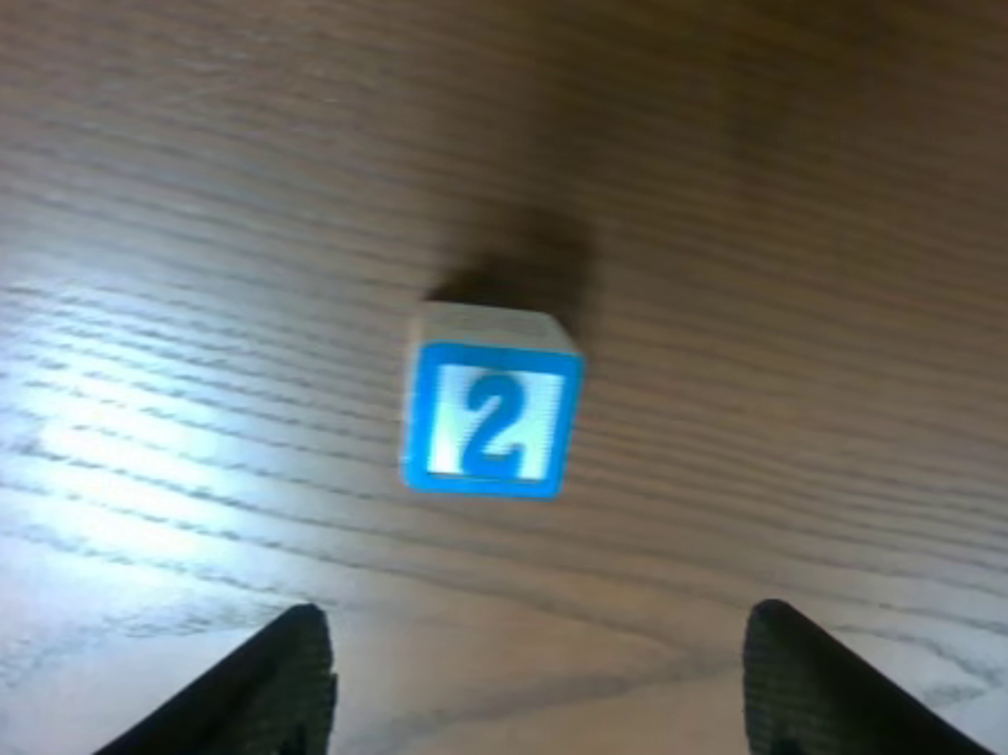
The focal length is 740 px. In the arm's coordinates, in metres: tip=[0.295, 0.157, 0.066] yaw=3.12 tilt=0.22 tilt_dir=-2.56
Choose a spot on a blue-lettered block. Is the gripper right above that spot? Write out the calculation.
Blue-lettered block: pixel (498, 362)
Going straight down, the gripper lands at: (485, 500)
Gap right in the picture ≈ 0.002 m
Gap up in the picture ≈ 0.027 m
Picture right, in the arm's axes = (cos(yaw), sin(yaw)) = (cos(3.12), sin(3.12)) = (-1.000, 0.022)
Picture up, in the arm's axes = (-sin(yaw), cos(yaw)) = (-0.022, -1.000)
Move = gap right × picture right + gap up × picture up = 0.002 × (-1.000, 0.022) + 0.027 × (-0.022, -1.000) = (-0.003, -0.027) m
Goal = tip + move = (0.295, 0.157) + (-0.003, -0.027) = (0.292, 0.130) m
Length of the move = √((-0.003)² + (-0.027)²) = 0.027 m
Lined up (within 0.02 m)? 0.027 ≥ 0.02, so no
